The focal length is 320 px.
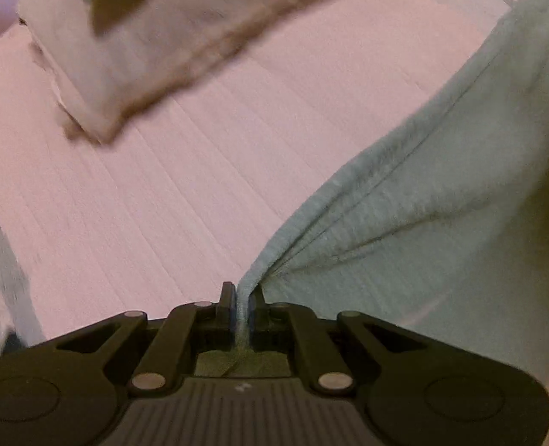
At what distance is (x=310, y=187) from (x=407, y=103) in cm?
16.1

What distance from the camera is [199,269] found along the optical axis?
316 mm

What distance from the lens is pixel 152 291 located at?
0.315 m

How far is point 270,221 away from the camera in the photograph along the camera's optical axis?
12.62 inches

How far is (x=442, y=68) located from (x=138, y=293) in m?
0.467

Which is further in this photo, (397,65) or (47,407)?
(397,65)

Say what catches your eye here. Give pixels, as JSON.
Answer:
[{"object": "pink bed cover", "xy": [149, 208]}, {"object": "pants", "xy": [442, 198]}]

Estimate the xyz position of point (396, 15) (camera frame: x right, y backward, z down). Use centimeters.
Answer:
(19.3, -38.2, -31.3)

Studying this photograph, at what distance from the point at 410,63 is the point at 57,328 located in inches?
22.10

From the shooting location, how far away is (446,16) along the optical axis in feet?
1.224

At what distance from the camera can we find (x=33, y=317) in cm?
31.0

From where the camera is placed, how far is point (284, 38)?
1.270ft

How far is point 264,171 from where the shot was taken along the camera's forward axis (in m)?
0.339

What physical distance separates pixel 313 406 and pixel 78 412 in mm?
47

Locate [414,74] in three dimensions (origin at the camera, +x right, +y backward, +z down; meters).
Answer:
(0.182, -0.346, -0.188)

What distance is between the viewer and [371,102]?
13.51 inches

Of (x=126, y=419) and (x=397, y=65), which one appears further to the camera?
(x=397, y=65)
